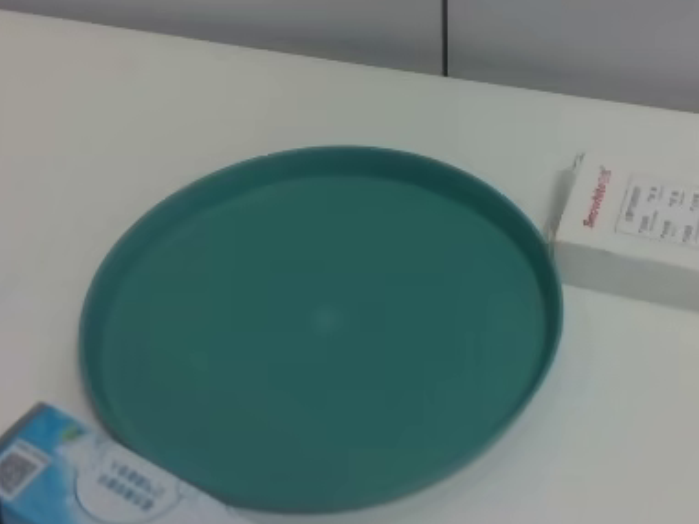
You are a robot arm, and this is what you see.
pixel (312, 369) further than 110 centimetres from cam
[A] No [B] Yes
A
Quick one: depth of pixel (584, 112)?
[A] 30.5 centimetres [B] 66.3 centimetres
B
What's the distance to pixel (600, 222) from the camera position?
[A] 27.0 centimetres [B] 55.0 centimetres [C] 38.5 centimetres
B
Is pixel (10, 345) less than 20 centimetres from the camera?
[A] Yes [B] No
B
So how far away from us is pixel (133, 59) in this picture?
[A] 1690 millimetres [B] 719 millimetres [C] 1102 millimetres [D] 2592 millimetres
B
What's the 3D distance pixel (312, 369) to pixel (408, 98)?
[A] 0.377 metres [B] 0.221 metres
B
